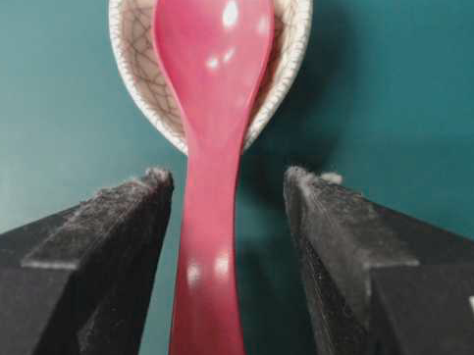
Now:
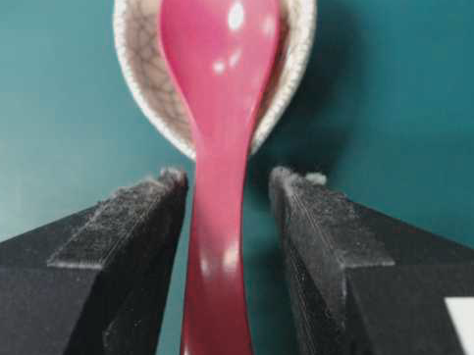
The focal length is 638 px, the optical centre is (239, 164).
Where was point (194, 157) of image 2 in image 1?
[186, 151]
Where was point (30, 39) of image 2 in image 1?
[23, 28]
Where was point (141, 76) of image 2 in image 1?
[135, 69]
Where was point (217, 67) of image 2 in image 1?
[211, 62]
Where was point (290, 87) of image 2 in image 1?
[285, 84]
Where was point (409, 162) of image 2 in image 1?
[400, 163]
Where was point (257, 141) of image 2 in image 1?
[250, 137]
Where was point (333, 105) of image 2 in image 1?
[325, 104]
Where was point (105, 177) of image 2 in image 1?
[95, 168]
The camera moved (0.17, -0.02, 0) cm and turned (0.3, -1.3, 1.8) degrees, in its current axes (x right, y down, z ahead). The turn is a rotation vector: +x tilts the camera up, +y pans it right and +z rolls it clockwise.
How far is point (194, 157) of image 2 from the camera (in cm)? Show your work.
Match in image 1: (186, 151)
Lens distortion: small
Without the rotation = (186, 151) rotated by (-0.3, 1.3, -1.8) degrees = (200, 156)
Disparity in x = 200 - 194 = 6 px, too small to triangulate
Estimated depth ≈ 18.5 cm
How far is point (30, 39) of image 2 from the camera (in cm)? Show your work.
Match in image 1: (23, 28)
Lens distortion: small
Without the rotation = (23, 28) rotated by (-0.3, 1.3, -1.8) degrees = (35, 39)
Disparity in x = 35 - 30 = 5 px, too small to triangulate
Estimated depth ≈ 23.8 cm
